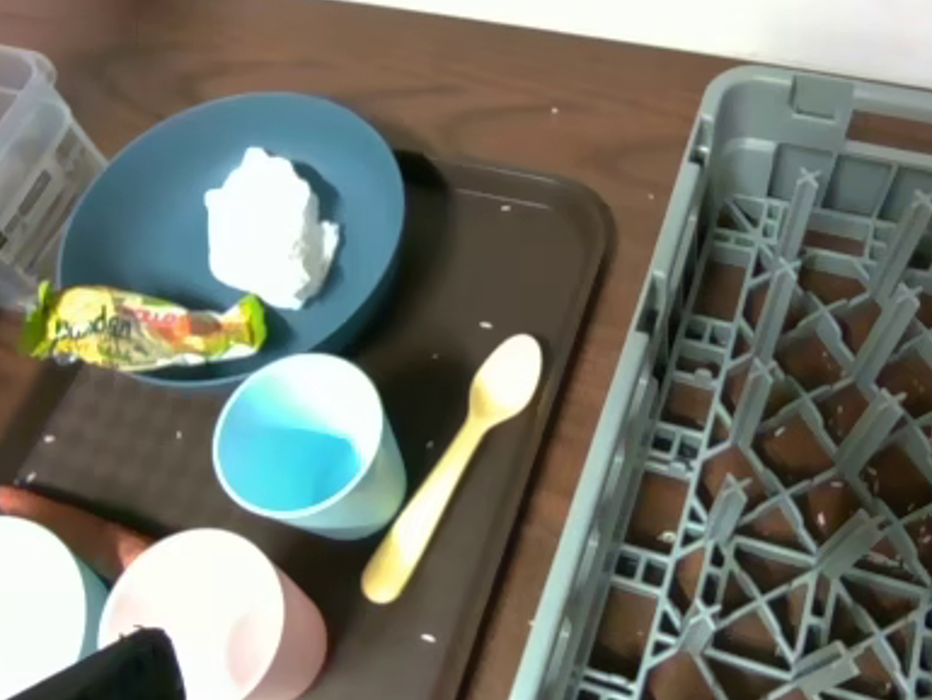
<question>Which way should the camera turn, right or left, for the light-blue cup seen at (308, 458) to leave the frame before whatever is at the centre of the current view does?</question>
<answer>right</answer>
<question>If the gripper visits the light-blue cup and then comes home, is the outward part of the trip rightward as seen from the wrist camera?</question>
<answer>no</answer>
